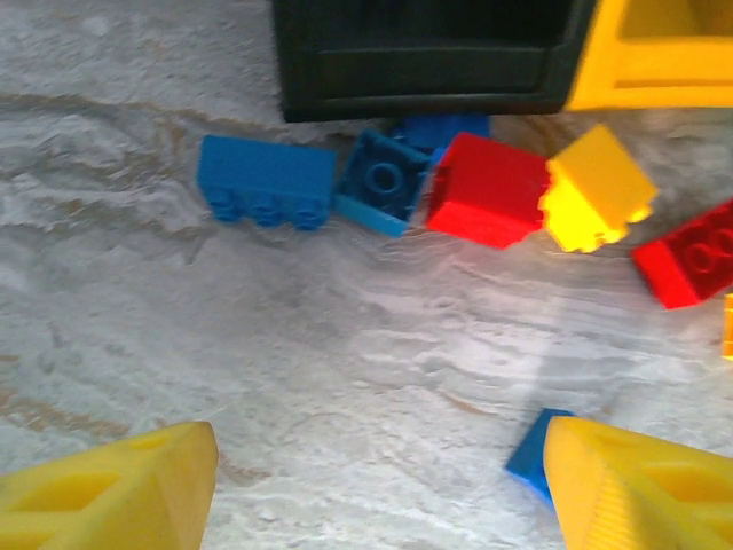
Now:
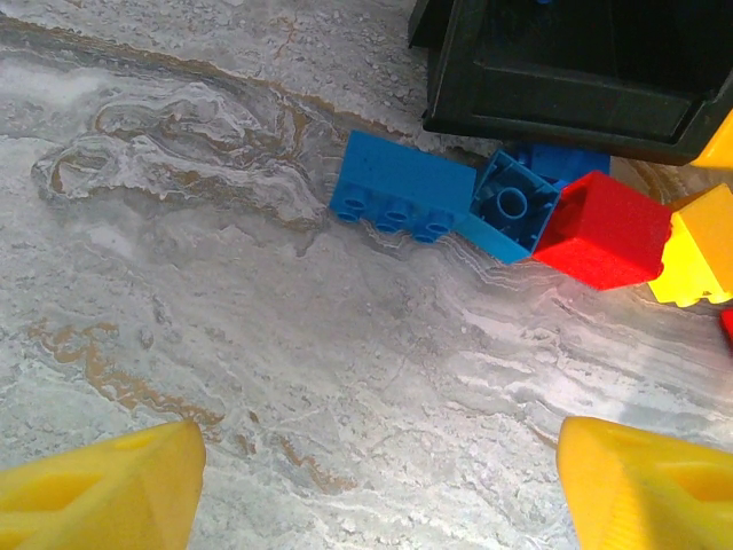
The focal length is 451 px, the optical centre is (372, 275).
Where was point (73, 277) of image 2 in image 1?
out of view
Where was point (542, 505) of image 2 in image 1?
[464, 469]
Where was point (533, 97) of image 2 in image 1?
[381, 72]
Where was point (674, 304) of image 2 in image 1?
[580, 251]
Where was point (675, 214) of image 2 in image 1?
[550, 163]
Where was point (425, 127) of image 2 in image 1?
[287, 120]
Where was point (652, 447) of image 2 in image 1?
on the gripper
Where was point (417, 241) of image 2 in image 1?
[303, 230]
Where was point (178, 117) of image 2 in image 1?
[55, 151]
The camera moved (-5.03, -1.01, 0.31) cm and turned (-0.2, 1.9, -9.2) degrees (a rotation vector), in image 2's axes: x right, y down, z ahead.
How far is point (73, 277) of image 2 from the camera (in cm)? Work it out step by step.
Same point in image 1: out of view, so can't triangulate
Depth ≈ 15.7 cm
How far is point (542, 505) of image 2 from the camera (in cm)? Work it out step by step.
Same point in image 1: (464, 469)
Lens distortion: small
With the camera's turn undone = (464, 469) rotated by (0.2, -1.9, 9.2) degrees = (417, 477)
Shift in x = 417 - 542 = -125 px
Pixels from centre = 417 - 372 = 45 px
Depth = (focal length * move right - pixels from centre * move ahead) / shift = (451 * (-5.03) - 45 * 0.31) / (-125) = (-2268.53 - 13.95) / (-125) = -2282.48 / (-125) = 18.3 cm
